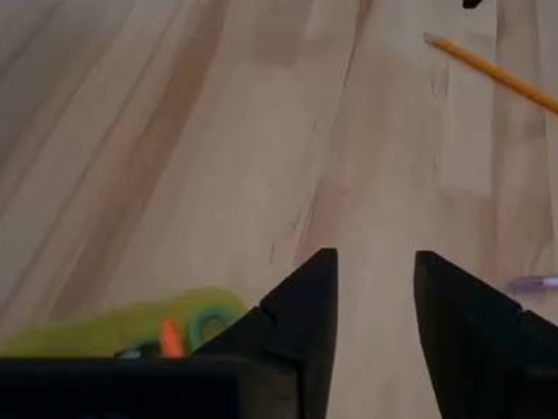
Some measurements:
For point x=474, y=48 versus point x=301, y=214, the deeper object is point x=474, y=48.
From where the picture was taken, point x=420, y=151 is about 369 mm away.
Weighing point x=11, y=172 against point x=311, y=71 for camera distance, the nearer is point x=11, y=172.
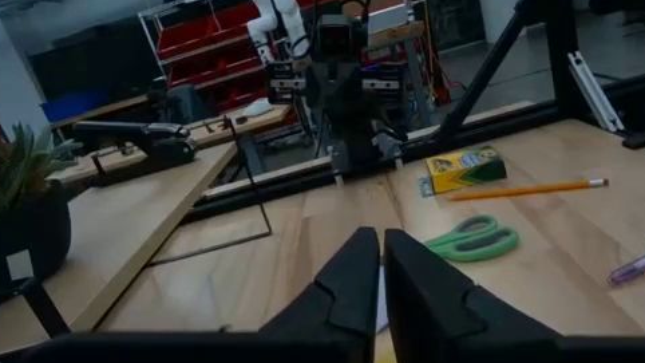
For point x=487, y=113 versus point x=192, y=74, the deeper object is point x=192, y=74.
From where the picture was taken, point x=538, y=141 is about 687 mm away.
Weighing point x=236, y=42 against point x=91, y=162 for camera distance, the nearer is point x=91, y=162.
